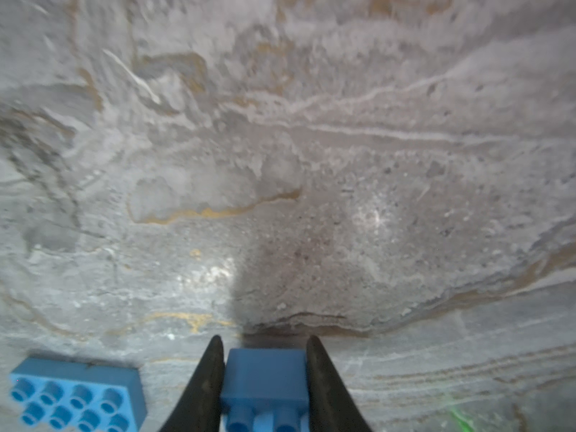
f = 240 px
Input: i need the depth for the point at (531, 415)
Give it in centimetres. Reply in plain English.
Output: The point at (531, 415) lies at roughly 12 centimetres from the camera.
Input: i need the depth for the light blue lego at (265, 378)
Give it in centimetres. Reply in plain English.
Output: The light blue lego at (265, 378) lies at roughly 8 centimetres from the camera.
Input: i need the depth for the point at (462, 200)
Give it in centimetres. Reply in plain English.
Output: The point at (462, 200) lies at roughly 9 centimetres from the camera.
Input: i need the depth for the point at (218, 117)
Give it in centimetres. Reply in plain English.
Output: The point at (218, 117) lies at roughly 8 centimetres from the camera.
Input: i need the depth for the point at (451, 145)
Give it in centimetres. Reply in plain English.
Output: The point at (451, 145) lies at roughly 8 centimetres from the camera.
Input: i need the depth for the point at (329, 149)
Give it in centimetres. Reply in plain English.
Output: The point at (329, 149) lies at roughly 9 centimetres from the camera.
